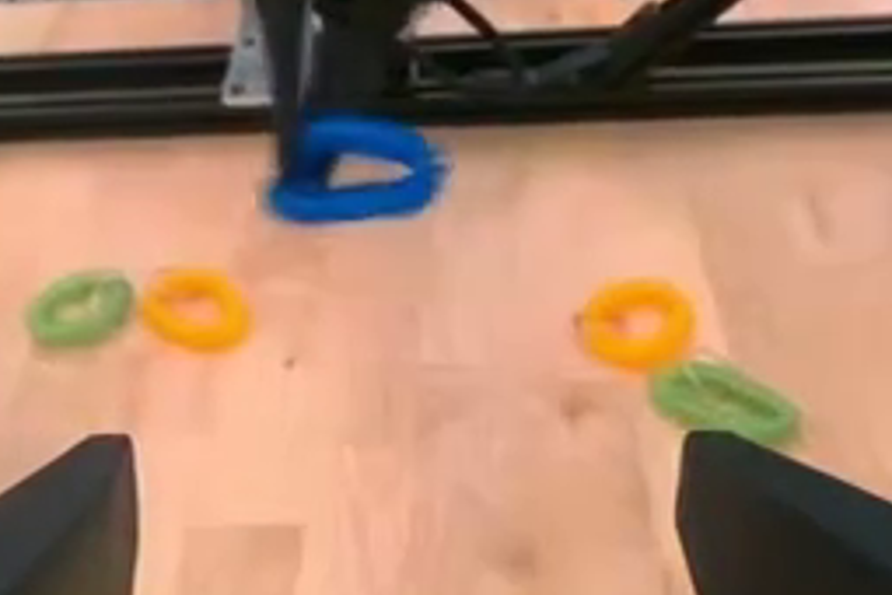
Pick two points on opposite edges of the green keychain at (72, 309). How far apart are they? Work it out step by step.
Actual span ≈ 5.2 cm
Edges: (29, 309), (131, 309)
Span in the image = 131 - 29 = 102 px
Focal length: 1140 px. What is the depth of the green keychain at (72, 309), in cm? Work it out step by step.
Distance = focal length * actual span / span in the image = 1140 * 5.2 / 102 = 58.1 cm
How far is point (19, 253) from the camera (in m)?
0.61
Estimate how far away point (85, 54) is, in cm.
73.7
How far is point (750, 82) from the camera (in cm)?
63.9
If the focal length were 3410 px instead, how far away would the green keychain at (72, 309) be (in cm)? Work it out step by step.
Distance = focal length * actual span / span in the image = 3410 * 5.2 / 102 = 173.8 cm
